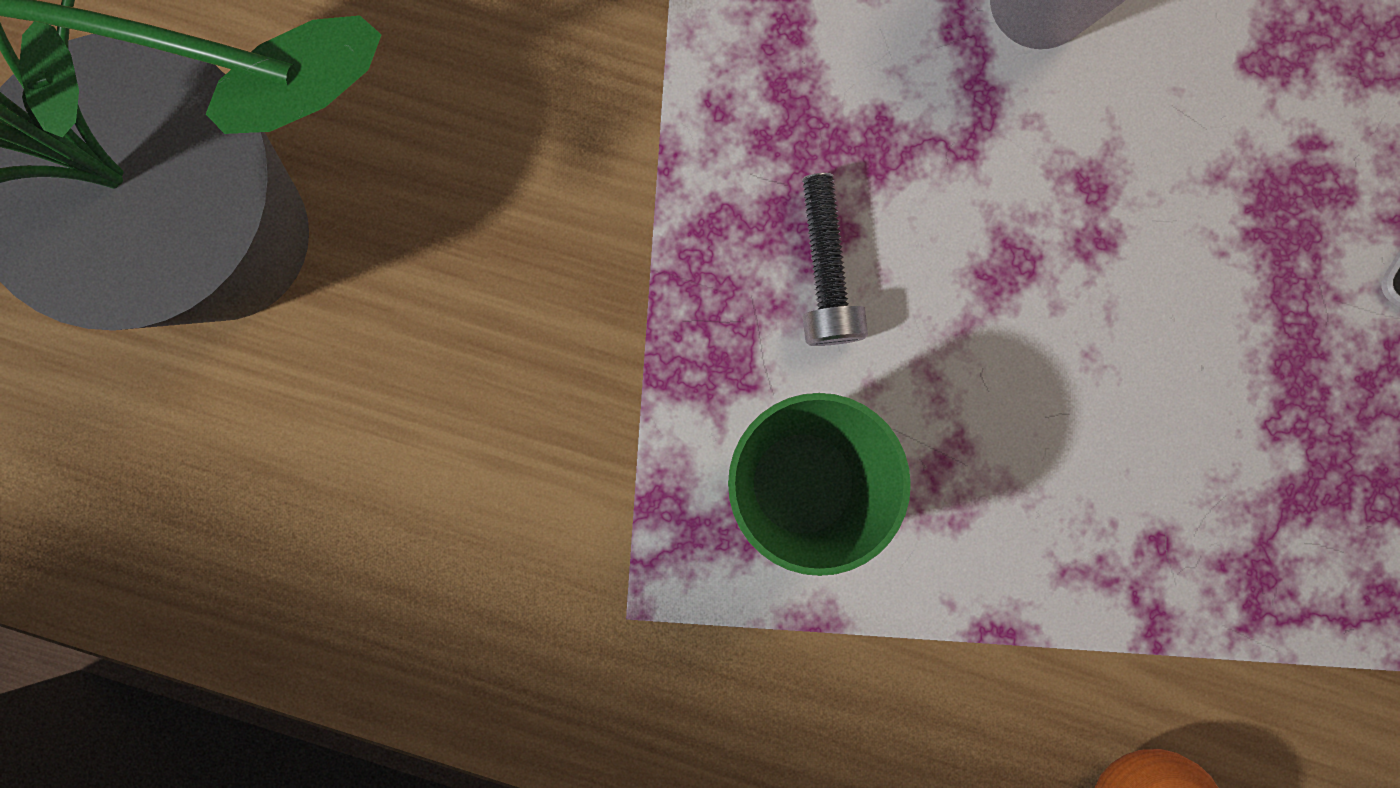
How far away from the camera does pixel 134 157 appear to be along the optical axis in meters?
0.50

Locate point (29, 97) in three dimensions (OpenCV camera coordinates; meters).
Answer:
(-0.219, -0.097, 0.399)

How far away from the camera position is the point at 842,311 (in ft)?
1.90

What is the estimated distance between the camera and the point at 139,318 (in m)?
0.49

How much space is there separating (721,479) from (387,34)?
11.08 inches

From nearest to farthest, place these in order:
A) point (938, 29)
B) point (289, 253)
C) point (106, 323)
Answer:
point (106, 323), point (289, 253), point (938, 29)

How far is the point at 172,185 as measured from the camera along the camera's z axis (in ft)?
1.64

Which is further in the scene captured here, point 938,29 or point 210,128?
point 938,29

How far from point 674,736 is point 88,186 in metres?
0.36

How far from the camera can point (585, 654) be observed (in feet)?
1.96

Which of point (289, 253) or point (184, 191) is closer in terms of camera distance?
point (184, 191)

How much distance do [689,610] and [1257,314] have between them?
12.53 inches

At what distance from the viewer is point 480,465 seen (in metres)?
0.60

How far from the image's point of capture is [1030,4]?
56.3 cm

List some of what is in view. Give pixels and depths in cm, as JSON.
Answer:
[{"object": "cup", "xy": [819, 484], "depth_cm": 59.8}]

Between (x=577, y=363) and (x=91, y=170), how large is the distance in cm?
23.1

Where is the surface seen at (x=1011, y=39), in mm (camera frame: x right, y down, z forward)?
(158, -179, 618)

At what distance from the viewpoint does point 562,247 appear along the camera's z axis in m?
0.61
